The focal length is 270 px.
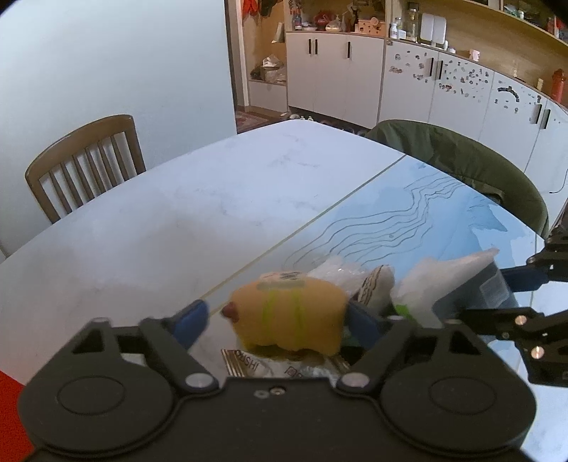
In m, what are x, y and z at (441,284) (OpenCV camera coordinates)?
(0.096, 0.025, 0.136)

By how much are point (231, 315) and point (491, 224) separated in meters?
0.386

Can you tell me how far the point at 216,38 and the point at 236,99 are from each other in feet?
6.777

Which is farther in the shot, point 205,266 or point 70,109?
point 70,109

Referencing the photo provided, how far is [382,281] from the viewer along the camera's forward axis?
0.565ft

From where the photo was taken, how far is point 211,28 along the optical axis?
85.9 centimetres

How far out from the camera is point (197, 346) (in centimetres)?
20.6

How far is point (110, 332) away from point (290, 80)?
2656 mm

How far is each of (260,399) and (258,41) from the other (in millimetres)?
3181

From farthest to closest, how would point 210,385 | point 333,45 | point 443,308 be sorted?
point 333,45
point 443,308
point 210,385

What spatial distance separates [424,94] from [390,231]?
69.73 inches

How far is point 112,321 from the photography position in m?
0.220

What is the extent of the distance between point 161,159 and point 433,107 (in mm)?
1747

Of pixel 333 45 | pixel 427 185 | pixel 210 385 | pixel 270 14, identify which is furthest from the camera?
pixel 270 14

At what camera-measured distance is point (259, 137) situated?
497 millimetres

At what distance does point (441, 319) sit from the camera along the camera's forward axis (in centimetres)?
13.6

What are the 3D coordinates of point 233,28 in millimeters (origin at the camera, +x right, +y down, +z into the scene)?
(-488, -2290, 2132)

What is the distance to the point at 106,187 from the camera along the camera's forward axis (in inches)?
34.07

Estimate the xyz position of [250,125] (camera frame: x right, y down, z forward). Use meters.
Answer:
(-0.297, -1.189, 2.507)

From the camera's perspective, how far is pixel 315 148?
0.456m

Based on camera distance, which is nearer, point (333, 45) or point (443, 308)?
point (443, 308)

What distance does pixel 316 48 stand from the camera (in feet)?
5.929

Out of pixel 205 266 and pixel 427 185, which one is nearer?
pixel 205 266
